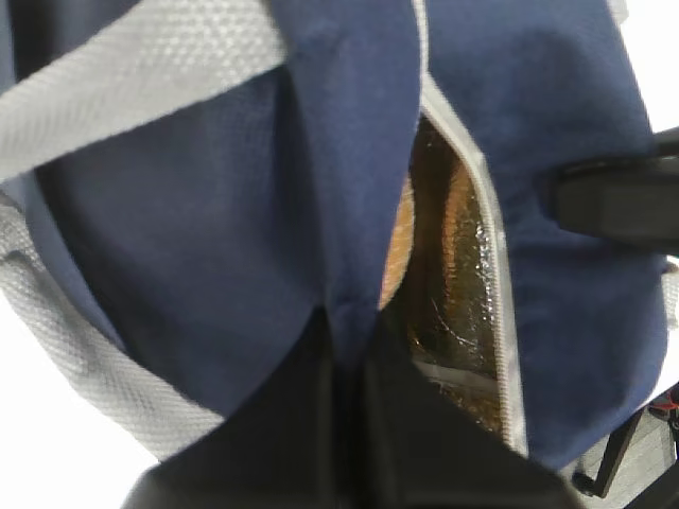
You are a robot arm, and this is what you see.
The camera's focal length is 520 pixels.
<question>Which of the spot at pixel (343, 318) or the spot at pixel (436, 431) is the shorter distance from the camera?</question>
<answer>the spot at pixel (436, 431)</answer>
<question>Work out how far the spot at pixel (656, 450) is from the spot at pixel (16, 383). (in mm) A rough figure will do.</question>
<answer>1202 millimeters</answer>
<question>Is the spot at pixel (231, 490) at a shallower depth than the spot at pixel (39, 444)?</question>
<answer>yes</answer>
<question>The spot at pixel (656, 450) is further than the spot at pixel (666, 111) by how much? (in mm) A rough figure will do.</question>
<answer>687 millimeters</answer>
<question>The spot at pixel (16, 383) is how far from the camera? (in mm) A rough figure will do.</question>
<answer>243 millimeters</answer>
<question>I need the actual distance from the spot at pixel (343, 318) to the spot at pixel (39, 444), not the on-screen one. (in mm) A rough figure will do.</question>
<answer>224 millimeters</answer>
<question>How far is the spot at pixel (666, 111) away from the spot at pixel (436, 431)? (in mm) A rough figure will do.</question>
<answer>402 millimeters</answer>
